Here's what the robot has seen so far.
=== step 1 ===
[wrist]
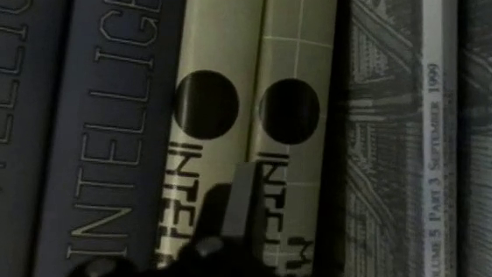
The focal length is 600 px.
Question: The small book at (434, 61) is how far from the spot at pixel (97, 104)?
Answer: About 106 mm

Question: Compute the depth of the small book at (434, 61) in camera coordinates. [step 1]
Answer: About 167 mm

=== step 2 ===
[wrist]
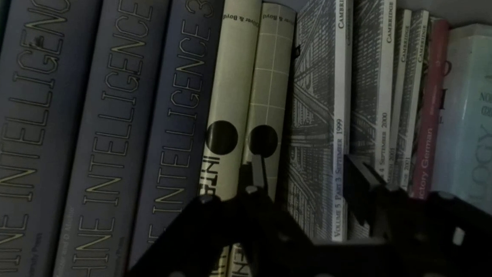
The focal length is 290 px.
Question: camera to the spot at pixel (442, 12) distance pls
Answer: About 180 mm

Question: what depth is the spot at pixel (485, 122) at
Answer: About 182 mm

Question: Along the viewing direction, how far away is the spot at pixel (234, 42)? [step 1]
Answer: About 208 mm

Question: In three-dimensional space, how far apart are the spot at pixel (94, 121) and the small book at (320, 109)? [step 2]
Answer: About 137 mm

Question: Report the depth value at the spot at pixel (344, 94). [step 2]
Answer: About 164 mm

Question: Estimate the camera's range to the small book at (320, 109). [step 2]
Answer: About 184 mm

